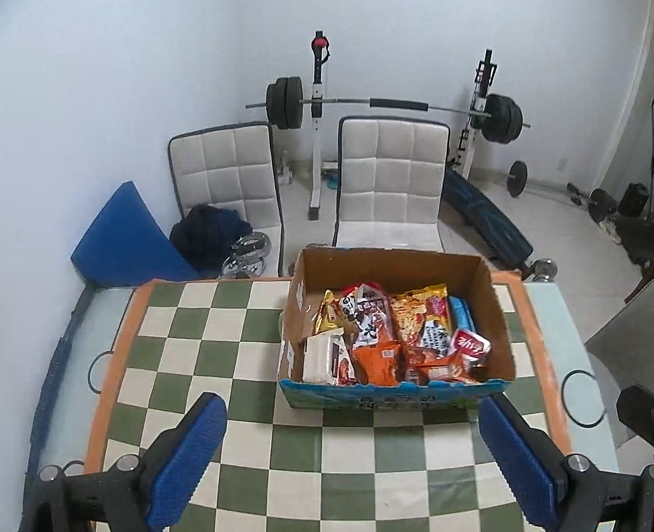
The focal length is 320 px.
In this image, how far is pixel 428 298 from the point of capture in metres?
0.573

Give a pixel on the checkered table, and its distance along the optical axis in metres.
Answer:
(244, 345), 0.562 metres

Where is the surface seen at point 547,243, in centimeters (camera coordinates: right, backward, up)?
(149.0, -183.5, 19.7)

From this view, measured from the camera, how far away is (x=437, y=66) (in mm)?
1732

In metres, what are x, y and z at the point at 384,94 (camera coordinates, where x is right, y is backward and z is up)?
(0.355, -1.911, 1.147)

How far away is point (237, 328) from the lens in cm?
58.7

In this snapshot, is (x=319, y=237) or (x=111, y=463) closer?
(x=111, y=463)

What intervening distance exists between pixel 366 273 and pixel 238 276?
0.608 m

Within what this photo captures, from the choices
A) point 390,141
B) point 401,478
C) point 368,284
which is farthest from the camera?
point 390,141

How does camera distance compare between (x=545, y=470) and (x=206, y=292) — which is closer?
(x=545, y=470)

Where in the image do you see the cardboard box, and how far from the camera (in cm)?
(499,313), 46.2 cm

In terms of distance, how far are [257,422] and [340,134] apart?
941 millimetres

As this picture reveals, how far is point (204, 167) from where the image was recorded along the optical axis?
1113 mm

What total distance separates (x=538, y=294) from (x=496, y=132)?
1.436 meters

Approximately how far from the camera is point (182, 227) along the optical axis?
111.4 centimetres

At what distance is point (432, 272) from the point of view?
1.902 feet

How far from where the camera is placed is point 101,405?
469 millimetres

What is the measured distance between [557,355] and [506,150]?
216.1 centimetres

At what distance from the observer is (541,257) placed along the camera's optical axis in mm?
1726
